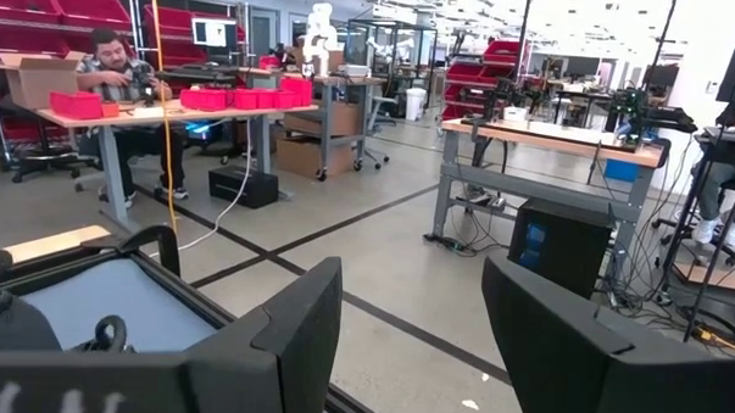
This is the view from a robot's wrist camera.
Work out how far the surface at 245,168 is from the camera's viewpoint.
Its depth is about 333 centimeters.

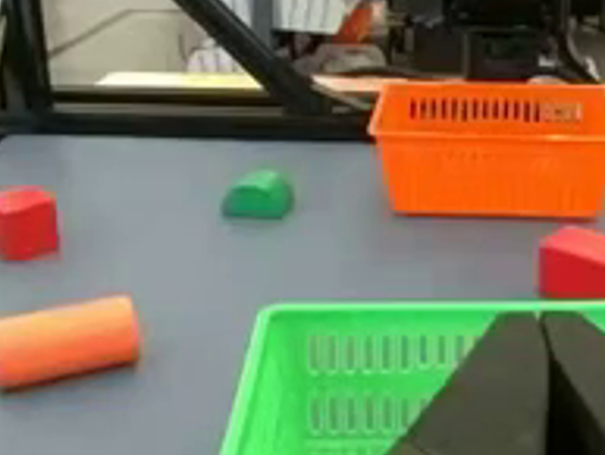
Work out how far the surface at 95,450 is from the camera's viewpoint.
Its depth is about 41 centimeters.

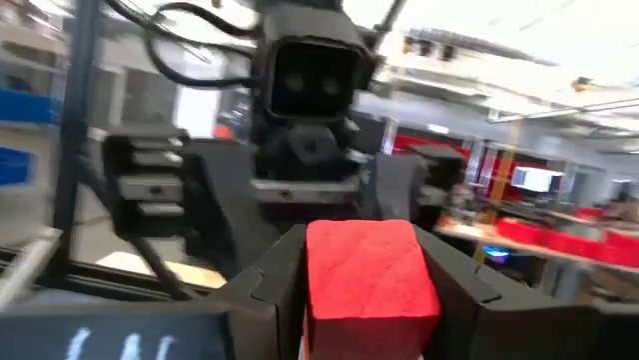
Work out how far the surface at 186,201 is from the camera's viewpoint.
Its depth is about 15 centimeters.

